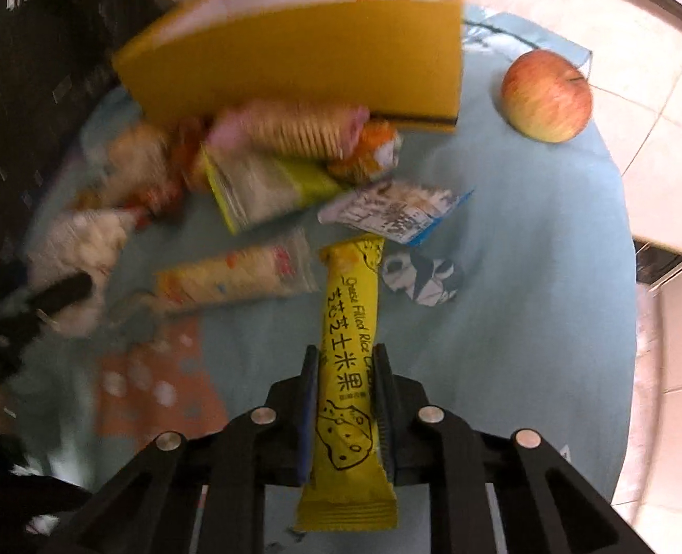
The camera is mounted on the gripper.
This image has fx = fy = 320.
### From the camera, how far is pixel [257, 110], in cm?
Somewhere near 18.6cm.

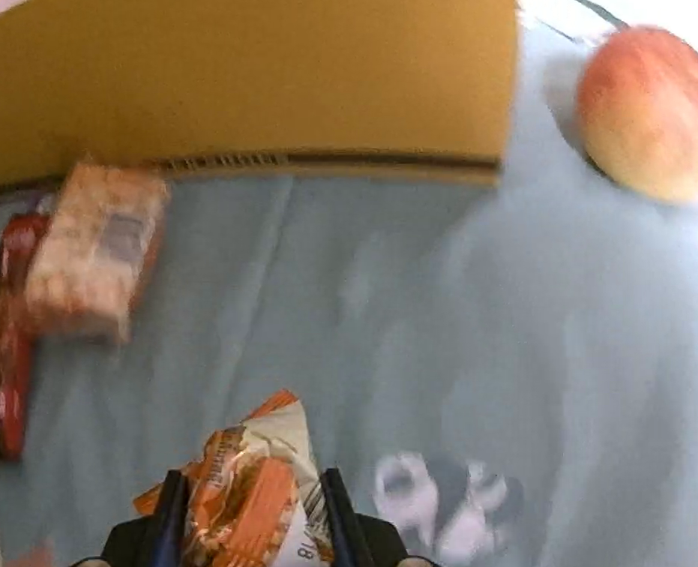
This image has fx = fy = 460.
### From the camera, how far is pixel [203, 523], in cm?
Somewhere near 8.4cm.

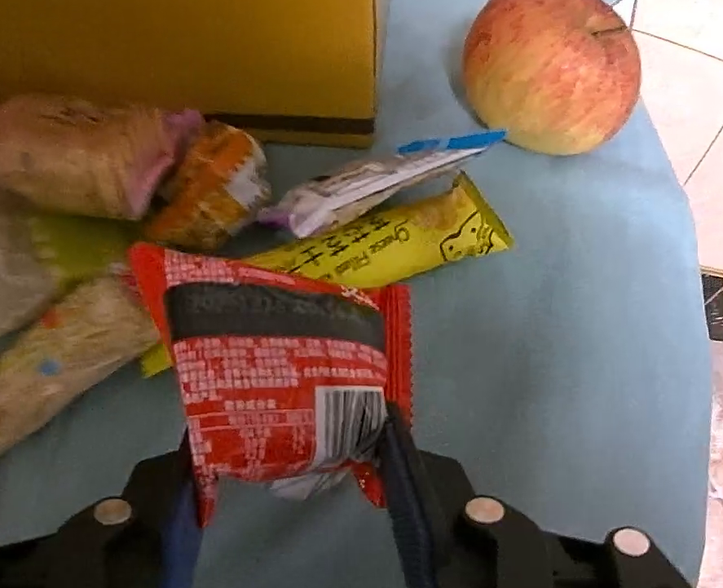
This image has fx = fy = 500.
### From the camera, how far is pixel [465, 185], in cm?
Somewhere near 18.4cm.

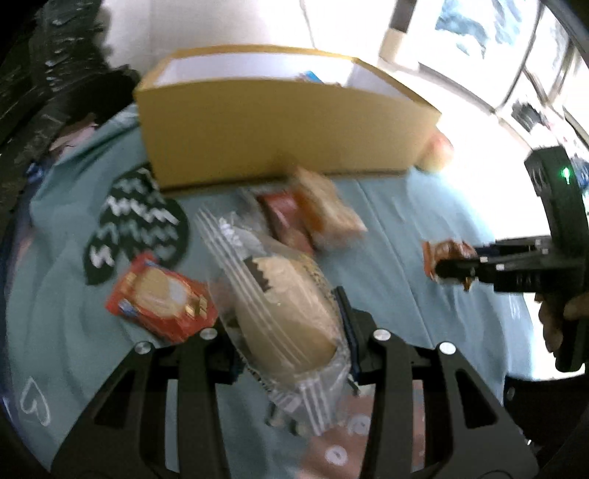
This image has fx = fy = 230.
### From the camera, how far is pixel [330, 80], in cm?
Somewhere near 34.6cm.

